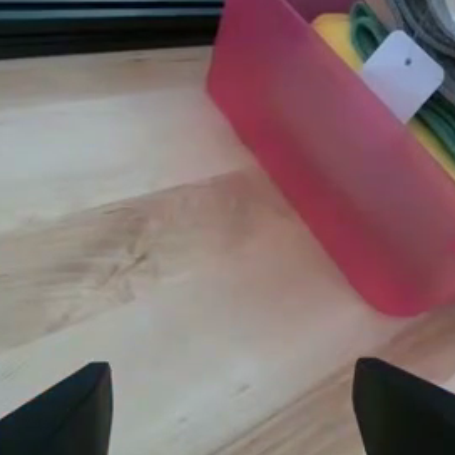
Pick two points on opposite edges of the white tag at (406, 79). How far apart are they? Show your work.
True span ~ 3.0 cm
Opposite edges: (374, 50), (427, 99)
Span in the image = sqrt((427 - 374)**2 + (99 - 50)**2) = 72 px
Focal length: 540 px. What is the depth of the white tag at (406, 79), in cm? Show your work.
Distance from the camera = focal length * true span / span in the image = 540 * 3.0 / 72 = 22.5 cm
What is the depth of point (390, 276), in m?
0.22
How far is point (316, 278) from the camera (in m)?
0.23
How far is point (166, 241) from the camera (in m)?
0.21
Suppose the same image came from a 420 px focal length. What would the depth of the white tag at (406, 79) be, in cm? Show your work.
Distance from the camera = focal length * true span / span in the image = 420 * 3.0 / 72 = 17.5 cm
